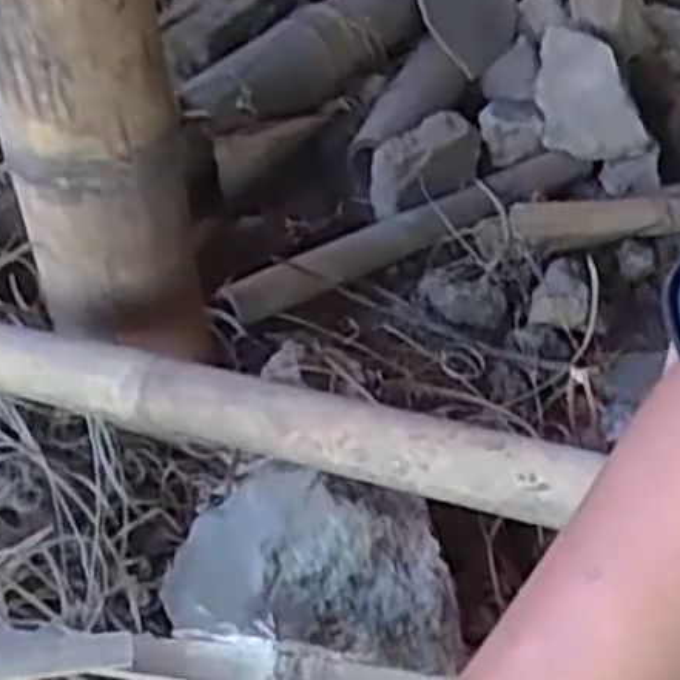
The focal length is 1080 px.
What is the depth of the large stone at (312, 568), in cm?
64.0
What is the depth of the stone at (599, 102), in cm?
109.2
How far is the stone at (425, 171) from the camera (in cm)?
100.6
